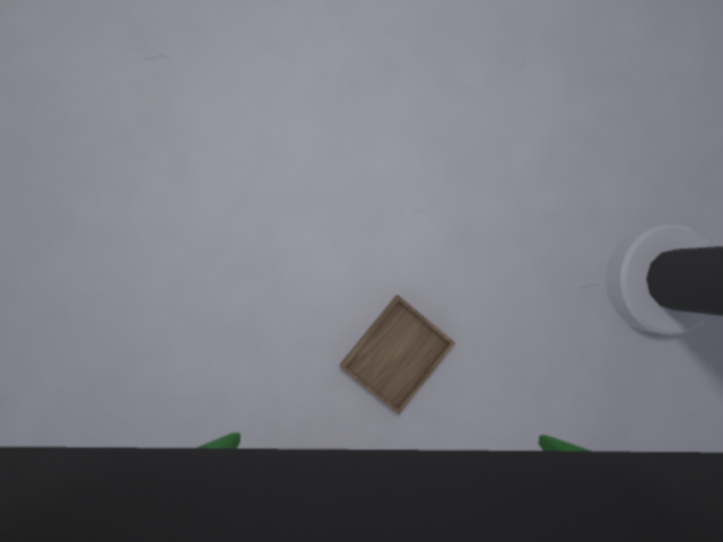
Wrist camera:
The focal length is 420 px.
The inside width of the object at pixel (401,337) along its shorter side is 5.3 cm.
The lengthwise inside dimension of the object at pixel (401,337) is 6.5 cm.
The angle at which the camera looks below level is 84°.
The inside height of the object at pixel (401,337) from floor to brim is 0.8 cm.
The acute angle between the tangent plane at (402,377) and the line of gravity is 90°.
